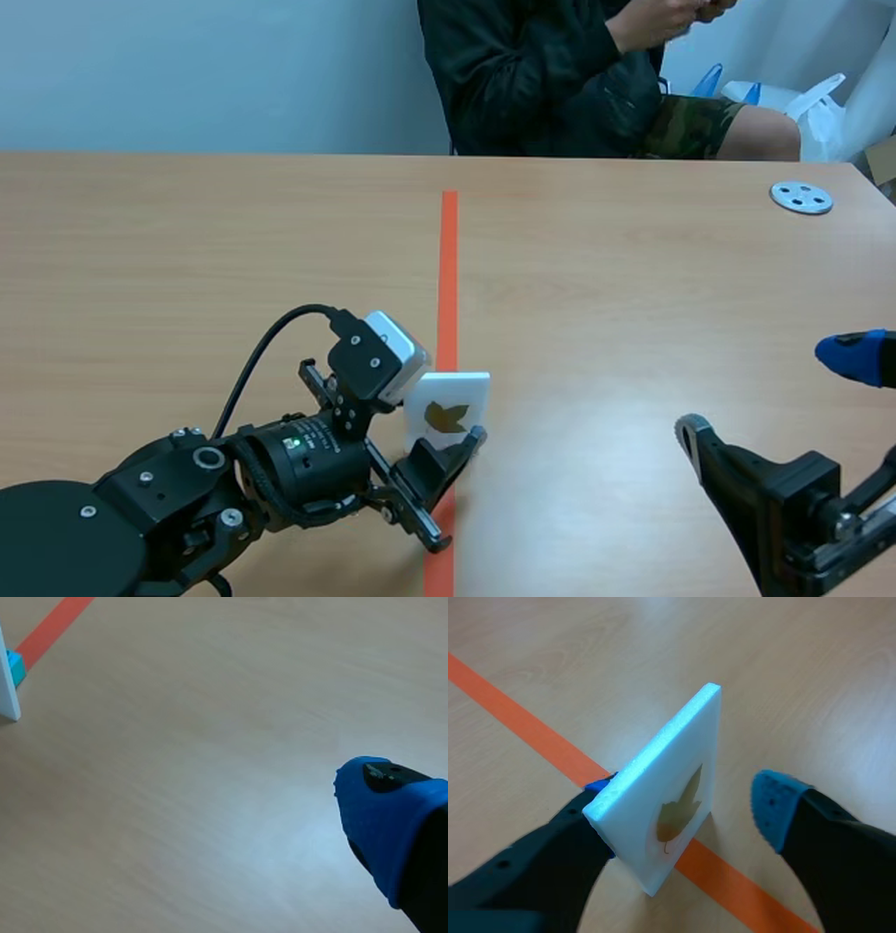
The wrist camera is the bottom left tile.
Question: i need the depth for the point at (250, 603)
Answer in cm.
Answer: 39.3 centimeters

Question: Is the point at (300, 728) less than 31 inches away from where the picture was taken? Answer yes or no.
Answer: yes

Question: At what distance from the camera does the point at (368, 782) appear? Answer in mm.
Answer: 100 millimeters

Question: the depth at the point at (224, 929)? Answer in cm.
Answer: 27.3 centimeters

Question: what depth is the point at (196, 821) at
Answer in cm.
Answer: 30.0 centimeters

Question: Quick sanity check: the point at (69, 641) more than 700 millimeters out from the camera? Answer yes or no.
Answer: no

